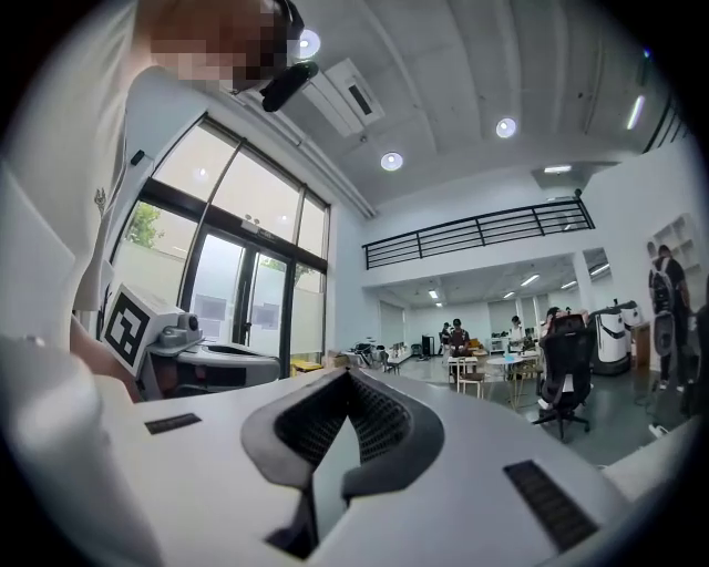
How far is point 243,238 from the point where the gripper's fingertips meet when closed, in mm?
2816

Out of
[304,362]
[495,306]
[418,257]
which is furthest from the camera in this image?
[495,306]

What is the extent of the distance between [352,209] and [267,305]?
3.778 metres

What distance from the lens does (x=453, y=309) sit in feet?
23.644

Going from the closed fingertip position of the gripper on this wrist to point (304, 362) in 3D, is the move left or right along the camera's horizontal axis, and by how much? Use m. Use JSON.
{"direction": "left", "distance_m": 0.880}

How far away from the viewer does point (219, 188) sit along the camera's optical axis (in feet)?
6.574

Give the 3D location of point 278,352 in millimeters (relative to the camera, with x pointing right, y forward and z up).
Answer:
(-1225, 2609, -1143)

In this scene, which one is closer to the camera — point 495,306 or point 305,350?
point 305,350

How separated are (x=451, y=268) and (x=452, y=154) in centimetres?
382.3

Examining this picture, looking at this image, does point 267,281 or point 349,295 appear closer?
point 267,281

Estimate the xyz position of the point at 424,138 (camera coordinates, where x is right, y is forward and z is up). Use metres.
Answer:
(2.088, 3.572, 4.135)

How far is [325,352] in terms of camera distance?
344.8 cm

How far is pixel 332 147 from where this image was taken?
3.848m

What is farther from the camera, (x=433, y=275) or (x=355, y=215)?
(x=355, y=215)

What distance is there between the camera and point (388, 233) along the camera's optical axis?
187.40 inches

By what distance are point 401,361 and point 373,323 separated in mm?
3279

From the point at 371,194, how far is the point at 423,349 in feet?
23.557

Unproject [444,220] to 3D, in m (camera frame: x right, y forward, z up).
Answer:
(2.480, 3.903, 1.709)

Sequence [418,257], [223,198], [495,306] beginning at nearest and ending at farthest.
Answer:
[223,198], [418,257], [495,306]

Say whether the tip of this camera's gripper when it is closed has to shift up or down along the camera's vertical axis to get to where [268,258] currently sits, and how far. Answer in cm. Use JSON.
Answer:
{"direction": "up", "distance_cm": 52.1}

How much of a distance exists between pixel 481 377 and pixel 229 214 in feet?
14.826

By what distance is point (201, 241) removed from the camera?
1.773 metres

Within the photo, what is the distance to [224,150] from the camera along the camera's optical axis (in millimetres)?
2014

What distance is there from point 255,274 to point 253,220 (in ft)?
2.952

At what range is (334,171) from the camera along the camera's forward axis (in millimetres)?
3674

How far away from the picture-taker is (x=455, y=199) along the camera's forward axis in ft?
12.570

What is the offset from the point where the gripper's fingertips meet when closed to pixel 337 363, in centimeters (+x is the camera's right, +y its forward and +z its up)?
(-23.6, 278.2, -137.8)
